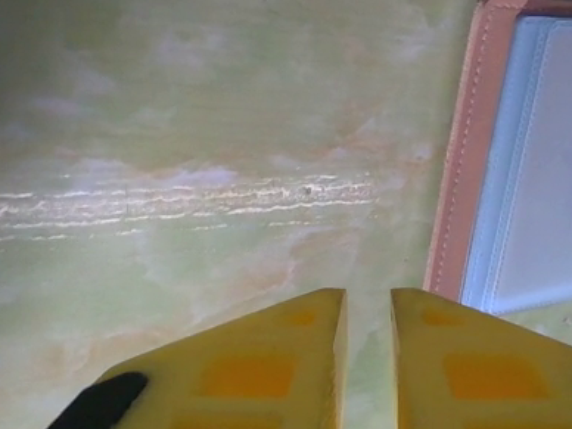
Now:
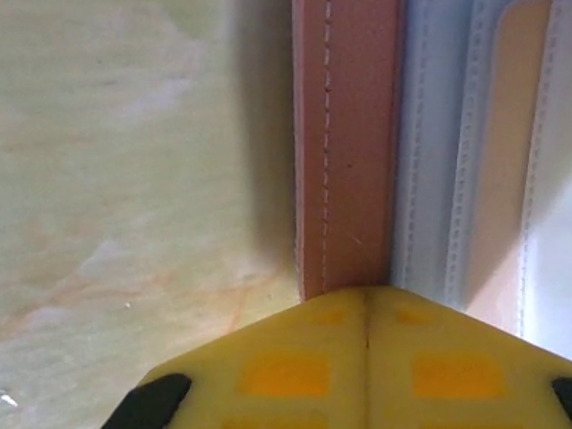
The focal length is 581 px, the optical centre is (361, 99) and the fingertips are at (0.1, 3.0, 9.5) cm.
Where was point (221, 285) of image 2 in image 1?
[407, 159]
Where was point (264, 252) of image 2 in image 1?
[429, 145]
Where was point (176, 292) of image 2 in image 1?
[388, 157]
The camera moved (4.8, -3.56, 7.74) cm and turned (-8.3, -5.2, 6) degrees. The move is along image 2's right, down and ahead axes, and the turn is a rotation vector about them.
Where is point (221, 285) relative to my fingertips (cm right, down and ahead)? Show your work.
Same point in image 1: (407, 159)
Lens distortion: small
Without the rotation = (407, 159) rotated by (8.3, 5.2, -6) degrees = (462, 67)
Parallax in x = 462 - 221 = 241 px
Pixels from centre = 462 - 361 = 101 px
Depth = (focal length * move right - pixels from centre * move ahead) / parallax = (581 * 4.8 - 101 * 7.74) / 241 = (2788.8 - 781.74) / 241 = 2007.06 / 241 = 8.3 cm
Right of the camera = (x - centre x) * depth / focal length = (221 - 361) * 8.3 / 581 = -2.0 cm
Down from the camera = (y - centre y) * depth / focal length = (285 - 99) * 8.3 / 581 = 2.7 cm
Offset = (right, down, depth) - fingertips = (-2.0, 2.7, 8.3) - (0.1, 3.0, 9.5) = (-2.1, -0.3, -1.2) cm
Between the fingers? maybe
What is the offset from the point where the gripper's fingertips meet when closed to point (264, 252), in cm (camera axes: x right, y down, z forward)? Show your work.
Same point in image 1: (429, 145)
Lens distortion: small
Without the rotation = (429, 145) rotated by (8.3, 5.2, -6) degrees = (483, 51)
Parallax in x = 483 - 264 = 219 px
Pixels from centre = 483 - 361 = 122 px
Depth = (focal length * move right - pixels from centre * move ahead) / parallax = (581 * 4.8 - 122 * 7.74) / 219 = (2788.8 - 944.28) / 219 = 1844.52 / 219 = 8.4 cm
Right of the camera = (x - centre x) * depth / focal length = (264 - 361) * 8.4 / 581 = -1.4 cm
Down from the camera = (y - centre y) * depth / focal length = (252 - 99) * 8.4 / 581 = 2.2 cm
Offset = (right, down, depth) - fingertips = (-1.4, 2.2, 8.4) - (0.1, 3.0, 9.5) = (-1.5, -0.8, -1.1) cm
Between the fingers? maybe
